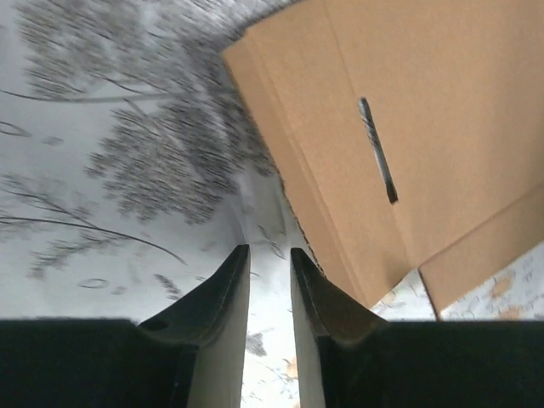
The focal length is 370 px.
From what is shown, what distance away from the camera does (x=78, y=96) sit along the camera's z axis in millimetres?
111

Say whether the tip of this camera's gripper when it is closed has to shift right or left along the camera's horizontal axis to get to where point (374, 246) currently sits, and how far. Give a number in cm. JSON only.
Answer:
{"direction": "right", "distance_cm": 4.7}

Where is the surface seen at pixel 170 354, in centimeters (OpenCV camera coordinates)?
(-1.2, 1.8, 4.4)

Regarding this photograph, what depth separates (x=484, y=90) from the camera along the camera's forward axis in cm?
16.0

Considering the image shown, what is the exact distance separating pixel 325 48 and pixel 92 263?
114 mm

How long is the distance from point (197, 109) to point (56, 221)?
0.060 m

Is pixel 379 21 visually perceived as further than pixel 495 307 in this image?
No

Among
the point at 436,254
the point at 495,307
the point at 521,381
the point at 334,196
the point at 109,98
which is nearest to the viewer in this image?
the point at 521,381

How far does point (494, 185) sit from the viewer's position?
0.592 feet

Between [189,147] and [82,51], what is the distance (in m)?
0.043

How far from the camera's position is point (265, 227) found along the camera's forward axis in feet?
0.497

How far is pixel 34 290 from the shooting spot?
128mm

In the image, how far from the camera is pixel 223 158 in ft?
0.442

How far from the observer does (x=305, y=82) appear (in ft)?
0.428

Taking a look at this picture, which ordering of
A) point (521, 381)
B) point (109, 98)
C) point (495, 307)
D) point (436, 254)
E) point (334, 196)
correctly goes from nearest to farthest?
point (521, 381) < point (109, 98) < point (334, 196) < point (436, 254) < point (495, 307)

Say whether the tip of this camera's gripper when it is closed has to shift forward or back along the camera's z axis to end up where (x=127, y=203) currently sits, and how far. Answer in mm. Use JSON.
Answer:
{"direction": "back", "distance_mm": 21}

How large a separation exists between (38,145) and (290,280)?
0.110 meters

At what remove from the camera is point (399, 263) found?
0.176m

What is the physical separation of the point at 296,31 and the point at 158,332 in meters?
0.104

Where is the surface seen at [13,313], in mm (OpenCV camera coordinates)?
(-91, 39, 129)

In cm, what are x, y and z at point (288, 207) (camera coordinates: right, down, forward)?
(0.7, 0.2, 15.2)

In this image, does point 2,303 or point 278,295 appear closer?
point 2,303

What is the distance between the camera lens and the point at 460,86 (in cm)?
15.5

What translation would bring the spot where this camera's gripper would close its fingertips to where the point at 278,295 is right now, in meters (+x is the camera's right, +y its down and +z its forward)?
(0.003, 0.022, 0.018)

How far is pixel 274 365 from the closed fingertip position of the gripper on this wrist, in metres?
0.071

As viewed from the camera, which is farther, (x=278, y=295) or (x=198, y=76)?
(x=278, y=295)

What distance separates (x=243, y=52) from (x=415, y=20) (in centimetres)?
6.9
